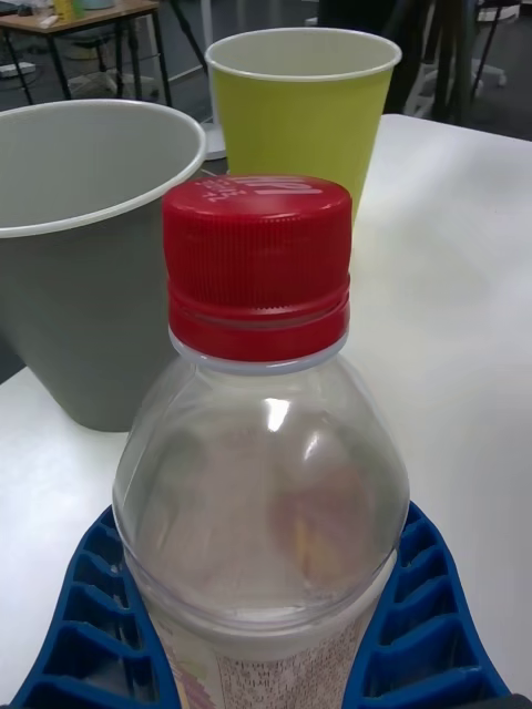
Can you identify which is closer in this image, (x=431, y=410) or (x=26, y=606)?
(x=26, y=606)

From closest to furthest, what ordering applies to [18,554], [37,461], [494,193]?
[18,554], [37,461], [494,193]

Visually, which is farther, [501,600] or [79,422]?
[79,422]

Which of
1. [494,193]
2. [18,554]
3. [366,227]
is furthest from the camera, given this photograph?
[494,193]

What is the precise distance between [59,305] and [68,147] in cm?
19.3

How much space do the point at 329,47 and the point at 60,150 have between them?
36.0 cm

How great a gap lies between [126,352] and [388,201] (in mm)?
540

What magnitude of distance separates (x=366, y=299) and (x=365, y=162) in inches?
6.24

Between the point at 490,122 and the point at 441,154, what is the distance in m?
2.632

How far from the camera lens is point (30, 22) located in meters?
2.082

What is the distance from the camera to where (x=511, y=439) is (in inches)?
15.67

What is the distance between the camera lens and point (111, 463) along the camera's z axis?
0.387 m

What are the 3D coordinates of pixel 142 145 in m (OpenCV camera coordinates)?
(-0.106, -0.183, 0.376)

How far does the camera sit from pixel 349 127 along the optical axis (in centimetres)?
44.3

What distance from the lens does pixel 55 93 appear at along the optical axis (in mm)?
2967

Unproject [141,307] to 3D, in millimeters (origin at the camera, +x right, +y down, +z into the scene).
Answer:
(-85, -34, 299)

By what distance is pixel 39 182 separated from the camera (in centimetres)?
38.1

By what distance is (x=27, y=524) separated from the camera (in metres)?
0.352

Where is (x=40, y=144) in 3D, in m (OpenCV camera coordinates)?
(-0.191, -0.181, 0.368)

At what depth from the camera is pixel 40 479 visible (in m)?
0.379

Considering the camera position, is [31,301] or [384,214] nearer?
[31,301]

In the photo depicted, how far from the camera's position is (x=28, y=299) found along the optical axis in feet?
0.869

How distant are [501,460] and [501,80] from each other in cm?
400.6
